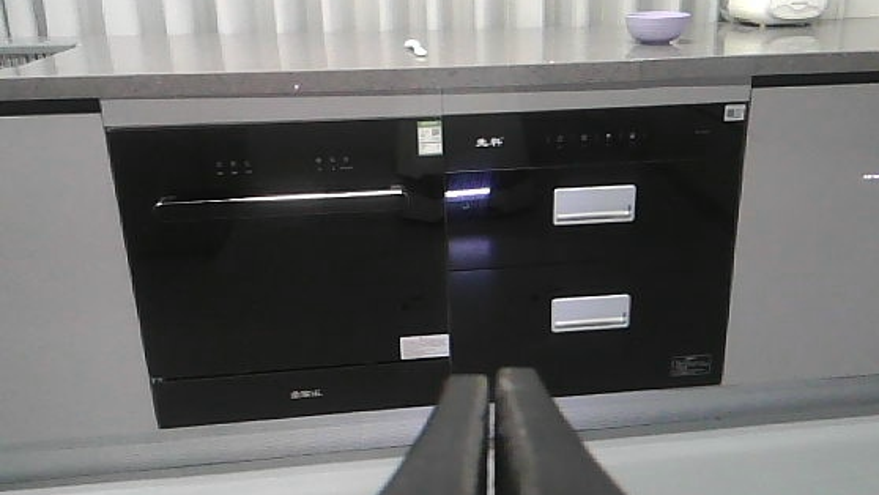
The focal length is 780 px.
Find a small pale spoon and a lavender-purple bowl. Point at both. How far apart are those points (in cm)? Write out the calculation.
Small pale spoon: at (416, 46), depth ~ 155.9 cm
Lavender-purple bowl: at (659, 27), depth ~ 156.8 cm
Gap across the image ~ 48.7 cm
Depth gap = 156.8 - 155.9 = 0.9 cm
Distance = sqrt(gap across the image**2 + depth gap**2) = sqrt(48.7**2 + 0.9**2) = 48.7 cm
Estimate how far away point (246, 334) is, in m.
1.51
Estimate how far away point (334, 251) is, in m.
1.47
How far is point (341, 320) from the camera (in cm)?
152.3
